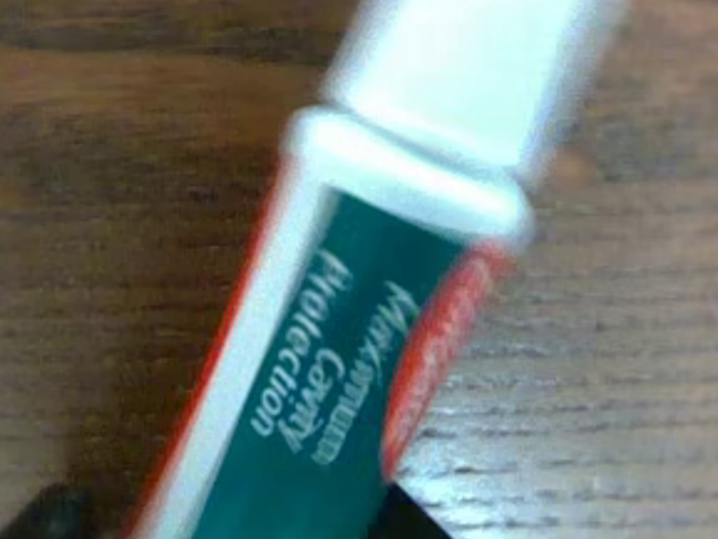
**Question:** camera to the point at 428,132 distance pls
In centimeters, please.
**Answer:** approximately 7.8 cm

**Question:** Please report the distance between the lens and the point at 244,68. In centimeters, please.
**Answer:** approximately 8.7 cm

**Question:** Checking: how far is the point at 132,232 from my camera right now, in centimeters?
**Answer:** approximately 9.1 cm

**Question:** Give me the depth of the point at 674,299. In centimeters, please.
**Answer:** approximately 10.4 cm

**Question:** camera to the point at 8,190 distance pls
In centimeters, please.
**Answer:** approximately 8.7 cm

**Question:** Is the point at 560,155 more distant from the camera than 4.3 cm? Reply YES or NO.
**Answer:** YES

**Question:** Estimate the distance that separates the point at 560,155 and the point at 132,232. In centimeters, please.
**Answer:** approximately 4.9 cm

